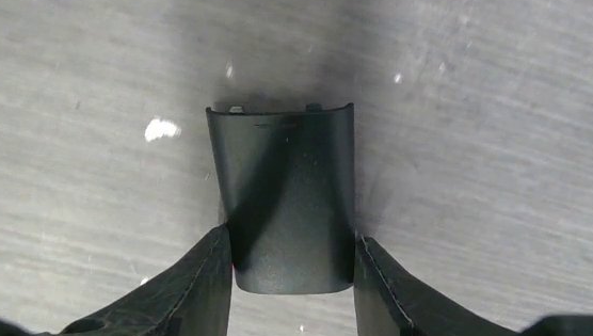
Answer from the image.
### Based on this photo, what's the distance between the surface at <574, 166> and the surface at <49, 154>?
15.7 cm

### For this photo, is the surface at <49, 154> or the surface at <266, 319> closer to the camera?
the surface at <49, 154>

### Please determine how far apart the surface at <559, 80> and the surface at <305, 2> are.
7.0 cm

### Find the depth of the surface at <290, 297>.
16.6 cm

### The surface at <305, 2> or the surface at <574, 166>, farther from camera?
the surface at <574, 166>

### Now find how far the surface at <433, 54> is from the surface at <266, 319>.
11.2 cm

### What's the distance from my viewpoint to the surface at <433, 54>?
12.0 cm

